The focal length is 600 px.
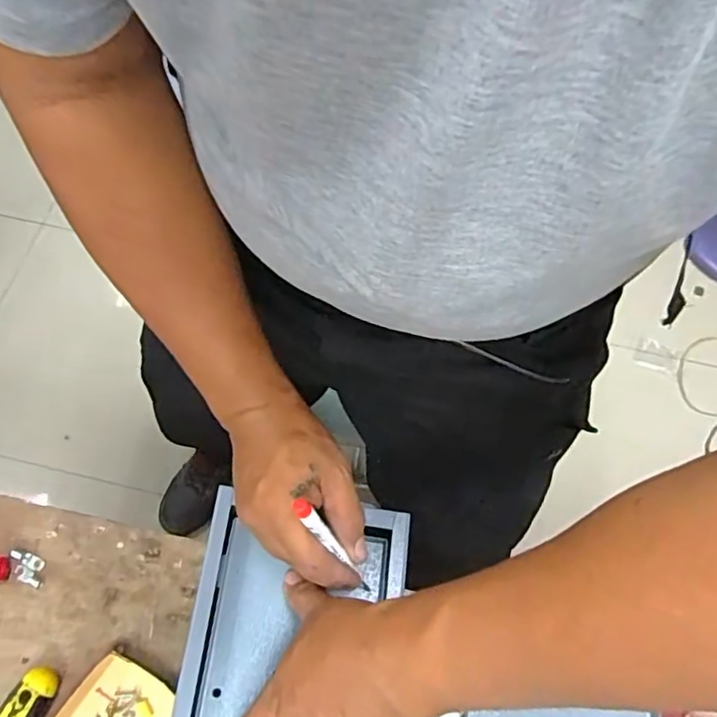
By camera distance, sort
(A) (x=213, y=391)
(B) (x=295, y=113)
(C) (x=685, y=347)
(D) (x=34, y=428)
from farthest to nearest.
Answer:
(C) (x=685, y=347) → (D) (x=34, y=428) → (A) (x=213, y=391) → (B) (x=295, y=113)

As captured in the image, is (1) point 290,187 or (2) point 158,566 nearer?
(1) point 290,187

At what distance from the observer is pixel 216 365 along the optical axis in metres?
0.397

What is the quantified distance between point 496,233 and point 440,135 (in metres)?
0.052

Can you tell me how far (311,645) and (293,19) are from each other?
0.315m

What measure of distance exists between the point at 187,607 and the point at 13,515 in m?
0.186

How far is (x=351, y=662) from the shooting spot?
0.316 m

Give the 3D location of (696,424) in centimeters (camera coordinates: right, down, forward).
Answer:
(76.9, 15.8, 141.9)

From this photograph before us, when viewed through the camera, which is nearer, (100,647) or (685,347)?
(100,647)

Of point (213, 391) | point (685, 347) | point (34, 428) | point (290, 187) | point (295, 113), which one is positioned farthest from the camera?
point (685, 347)

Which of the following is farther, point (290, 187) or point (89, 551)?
point (89, 551)

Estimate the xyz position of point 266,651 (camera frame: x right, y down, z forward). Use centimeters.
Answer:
(-6.8, 21.8, 42.2)

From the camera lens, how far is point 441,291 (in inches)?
10.88

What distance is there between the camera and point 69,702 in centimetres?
45.4

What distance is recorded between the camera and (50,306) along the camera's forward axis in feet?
4.504

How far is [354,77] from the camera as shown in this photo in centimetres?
21.5

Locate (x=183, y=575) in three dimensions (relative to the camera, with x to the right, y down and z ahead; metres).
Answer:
(-0.159, 0.197, 0.518)

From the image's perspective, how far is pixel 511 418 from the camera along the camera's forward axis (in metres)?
0.526

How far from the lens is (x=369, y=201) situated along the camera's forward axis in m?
0.251

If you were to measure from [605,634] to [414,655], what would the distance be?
0.100 metres

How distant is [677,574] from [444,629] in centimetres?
11.3

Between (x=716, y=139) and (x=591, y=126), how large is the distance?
4.1 centimetres

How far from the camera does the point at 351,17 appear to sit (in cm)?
19.5
